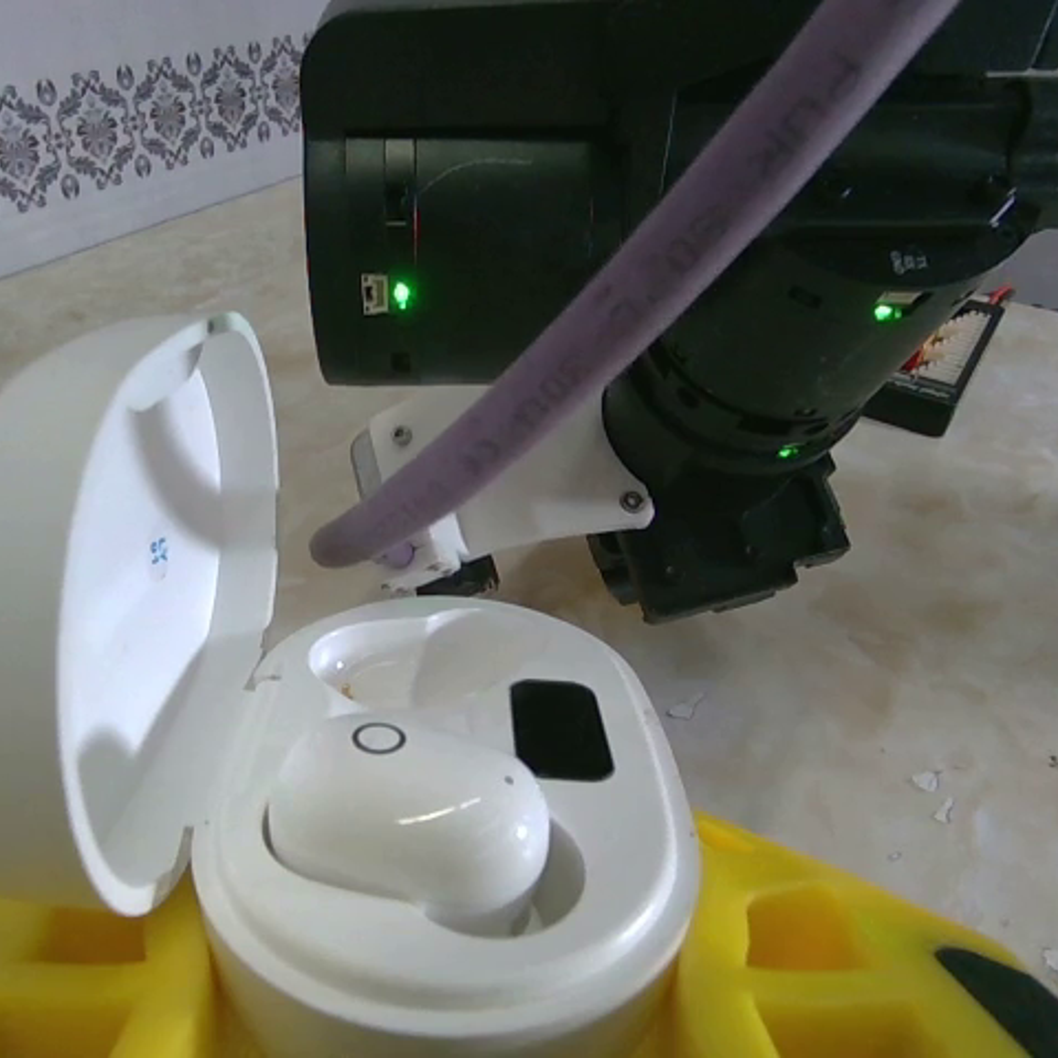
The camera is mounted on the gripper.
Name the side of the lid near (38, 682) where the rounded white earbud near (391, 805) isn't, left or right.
left

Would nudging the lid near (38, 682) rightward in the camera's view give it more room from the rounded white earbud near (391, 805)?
no

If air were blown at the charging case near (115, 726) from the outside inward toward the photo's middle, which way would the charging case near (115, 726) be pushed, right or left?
right

